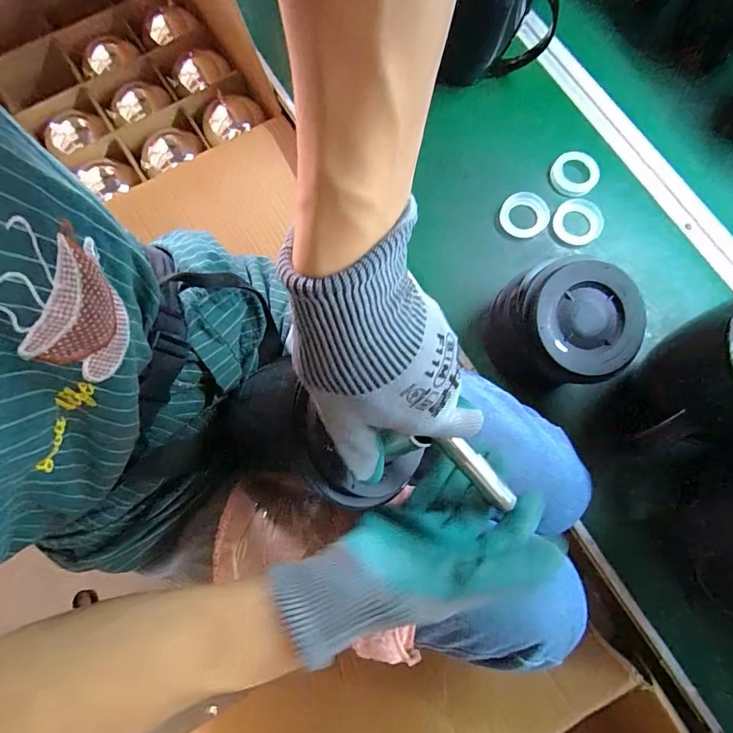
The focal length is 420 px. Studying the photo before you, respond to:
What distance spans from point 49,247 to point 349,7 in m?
0.16

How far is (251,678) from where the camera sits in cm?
24.6

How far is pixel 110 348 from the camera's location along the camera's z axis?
0.24 metres

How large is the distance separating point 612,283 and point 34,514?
507mm

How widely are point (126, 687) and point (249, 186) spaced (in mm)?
567

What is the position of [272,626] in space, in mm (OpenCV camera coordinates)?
(-55, 154, 251)

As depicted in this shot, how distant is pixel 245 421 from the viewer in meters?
0.40

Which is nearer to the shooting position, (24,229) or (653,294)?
(24,229)

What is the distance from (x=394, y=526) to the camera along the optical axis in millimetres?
296

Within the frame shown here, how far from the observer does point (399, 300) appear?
191 millimetres

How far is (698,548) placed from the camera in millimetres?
460

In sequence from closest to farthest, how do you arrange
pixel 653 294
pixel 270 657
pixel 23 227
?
pixel 23 227 < pixel 270 657 < pixel 653 294

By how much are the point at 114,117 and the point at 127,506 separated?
0.62 m

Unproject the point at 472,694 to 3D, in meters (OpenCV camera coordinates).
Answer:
(0.111, 0.342, 0.442)

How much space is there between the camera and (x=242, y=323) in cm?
40.9

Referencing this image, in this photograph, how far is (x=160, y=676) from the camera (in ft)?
0.79

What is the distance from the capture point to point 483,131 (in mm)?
585

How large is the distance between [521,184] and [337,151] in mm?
504

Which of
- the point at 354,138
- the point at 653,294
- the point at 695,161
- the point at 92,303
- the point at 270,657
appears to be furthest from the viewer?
the point at 695,161

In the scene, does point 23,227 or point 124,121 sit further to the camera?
point 124,121

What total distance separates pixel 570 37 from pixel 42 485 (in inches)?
36.20

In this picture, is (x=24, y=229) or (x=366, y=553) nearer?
(x=24, y=229)

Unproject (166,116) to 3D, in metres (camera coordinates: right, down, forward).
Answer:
(-0.308, -0.386, 0.656)
